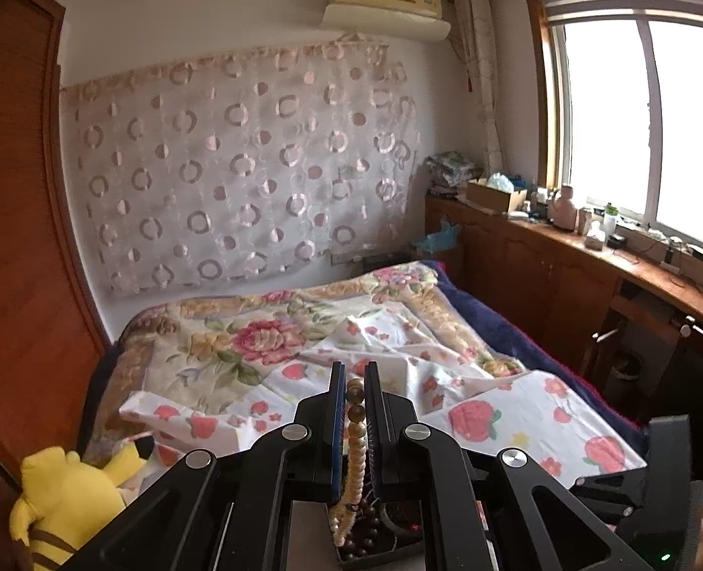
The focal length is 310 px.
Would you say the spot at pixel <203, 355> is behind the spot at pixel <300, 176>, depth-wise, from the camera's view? nope
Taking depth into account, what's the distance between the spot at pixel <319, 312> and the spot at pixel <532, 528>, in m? Roughly 1.19 m in a straight line.
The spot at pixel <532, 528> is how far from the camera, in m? Maybe 0.04 m.
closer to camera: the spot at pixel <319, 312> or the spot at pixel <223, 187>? That would be the spot at pixel <319, 312>.
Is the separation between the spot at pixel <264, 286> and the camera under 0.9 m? nope
